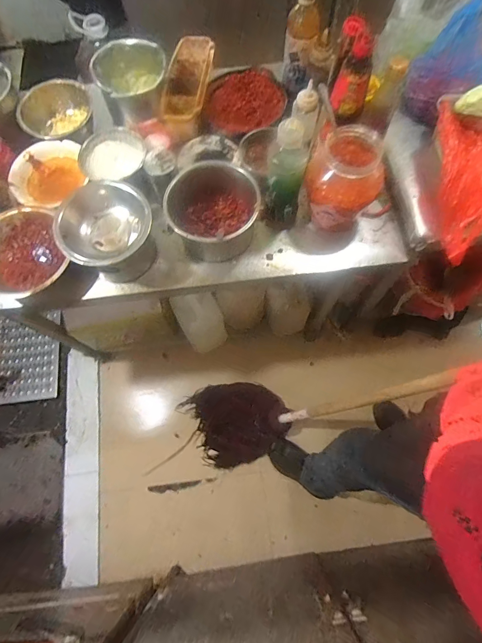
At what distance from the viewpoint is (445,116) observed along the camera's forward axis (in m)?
0.618

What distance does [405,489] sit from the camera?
69.7 cm

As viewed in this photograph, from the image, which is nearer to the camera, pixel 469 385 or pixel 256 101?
pixel 469 385

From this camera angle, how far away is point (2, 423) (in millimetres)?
1369

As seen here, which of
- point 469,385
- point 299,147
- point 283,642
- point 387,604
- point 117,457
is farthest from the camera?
point 117,457

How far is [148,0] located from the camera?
4.286 ft

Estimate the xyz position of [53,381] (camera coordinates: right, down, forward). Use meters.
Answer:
(-0.777, 0.248, 1.422)

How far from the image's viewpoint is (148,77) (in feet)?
2.735

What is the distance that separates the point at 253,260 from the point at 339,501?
100.1 centimetres

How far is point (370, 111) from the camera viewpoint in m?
0.663

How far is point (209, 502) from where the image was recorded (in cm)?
125.0

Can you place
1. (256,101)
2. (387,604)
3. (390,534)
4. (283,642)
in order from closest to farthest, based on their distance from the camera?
(283,642)
(256,101)
(387,604)
(390,534)

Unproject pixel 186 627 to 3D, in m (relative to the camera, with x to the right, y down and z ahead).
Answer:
(-0.125, 0.699, 0.785)

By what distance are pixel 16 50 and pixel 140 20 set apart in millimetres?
1240

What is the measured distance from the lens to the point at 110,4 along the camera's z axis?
5.352 feet

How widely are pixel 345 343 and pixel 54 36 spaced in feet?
8.099

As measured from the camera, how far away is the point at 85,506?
4.146 ft

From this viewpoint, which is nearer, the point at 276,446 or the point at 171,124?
the point at 171,124

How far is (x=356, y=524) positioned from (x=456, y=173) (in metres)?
1.147

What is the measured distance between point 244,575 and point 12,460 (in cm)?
97.4

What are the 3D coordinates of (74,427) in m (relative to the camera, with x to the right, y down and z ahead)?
(-0.660, 0.419, 1.366)

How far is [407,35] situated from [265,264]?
1.775ft
